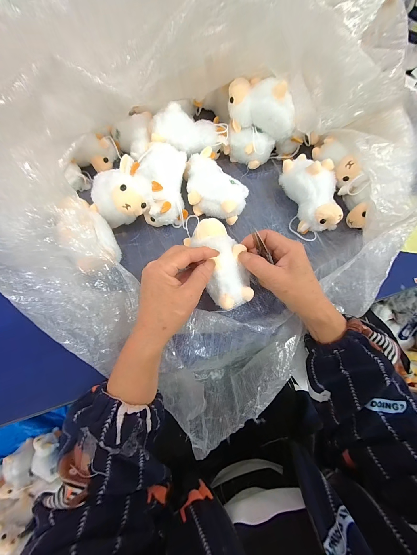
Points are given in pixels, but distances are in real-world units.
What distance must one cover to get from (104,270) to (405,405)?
1.187ft

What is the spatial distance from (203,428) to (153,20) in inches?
18.64

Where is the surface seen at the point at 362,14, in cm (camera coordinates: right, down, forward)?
(21.7, -37.2, 32.8)

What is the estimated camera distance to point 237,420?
0.273 m

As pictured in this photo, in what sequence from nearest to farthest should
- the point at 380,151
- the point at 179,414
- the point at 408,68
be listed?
1. the point at 179,414
2. the point at 380,151
3. the point at 408,68

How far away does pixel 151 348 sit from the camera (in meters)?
0.226

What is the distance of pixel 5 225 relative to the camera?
242mm

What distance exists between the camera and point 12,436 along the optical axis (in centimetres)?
65.1

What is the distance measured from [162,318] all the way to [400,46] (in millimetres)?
477

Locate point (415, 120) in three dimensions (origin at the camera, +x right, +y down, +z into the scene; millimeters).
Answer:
(279, -212, 313)

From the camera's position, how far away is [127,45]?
0.270m

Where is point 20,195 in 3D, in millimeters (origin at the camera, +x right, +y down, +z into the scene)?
(-208, -91, 256)

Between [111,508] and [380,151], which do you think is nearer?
[111,508]

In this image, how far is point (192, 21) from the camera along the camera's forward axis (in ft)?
0.790

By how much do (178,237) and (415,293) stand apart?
26.32 inches

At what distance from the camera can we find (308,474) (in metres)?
0.252

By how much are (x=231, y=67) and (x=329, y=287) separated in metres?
0.353

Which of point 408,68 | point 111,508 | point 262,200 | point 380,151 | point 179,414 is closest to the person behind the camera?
point 111,508

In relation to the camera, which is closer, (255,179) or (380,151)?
(380,151)

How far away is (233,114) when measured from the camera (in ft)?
1.202

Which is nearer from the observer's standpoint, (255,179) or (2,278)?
(2,278)

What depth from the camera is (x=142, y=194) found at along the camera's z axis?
293mm

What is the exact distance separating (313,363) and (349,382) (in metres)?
0.040
